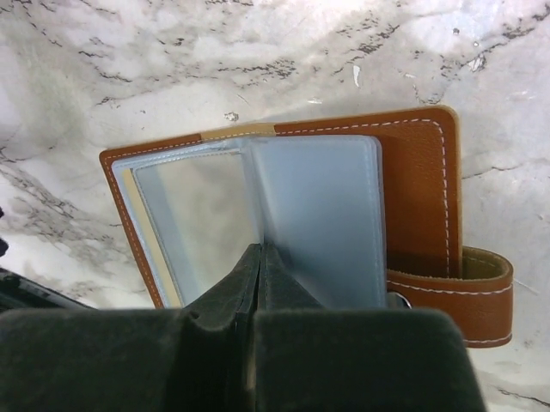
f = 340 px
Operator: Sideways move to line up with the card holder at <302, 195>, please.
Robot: right 0.6 in
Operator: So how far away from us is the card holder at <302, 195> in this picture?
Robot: 4.6 in
